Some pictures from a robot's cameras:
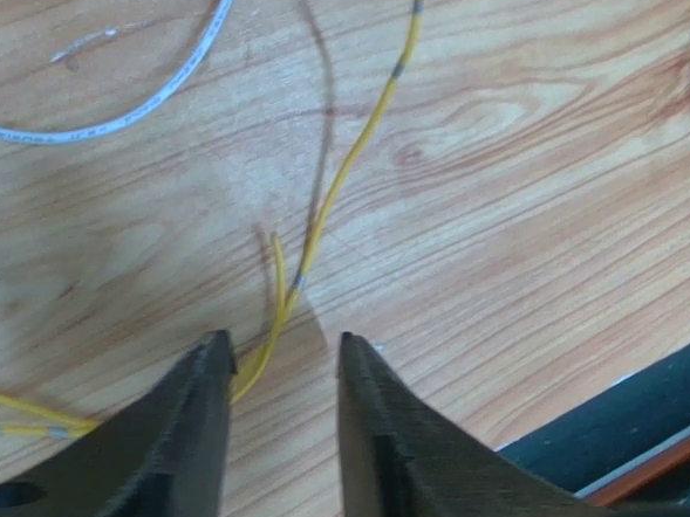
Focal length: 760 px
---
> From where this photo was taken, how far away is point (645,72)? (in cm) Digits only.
17.5
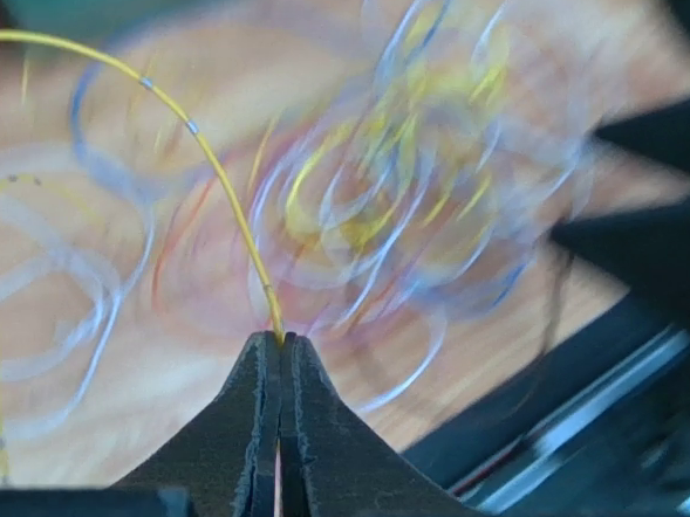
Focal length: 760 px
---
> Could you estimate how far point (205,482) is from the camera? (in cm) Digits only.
7.6
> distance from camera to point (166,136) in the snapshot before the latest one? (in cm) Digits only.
14.0
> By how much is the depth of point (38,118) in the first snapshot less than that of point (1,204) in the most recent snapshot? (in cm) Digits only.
22.8
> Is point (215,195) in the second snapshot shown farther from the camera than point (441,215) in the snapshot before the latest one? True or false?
True.
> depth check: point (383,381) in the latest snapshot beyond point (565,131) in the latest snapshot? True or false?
False.
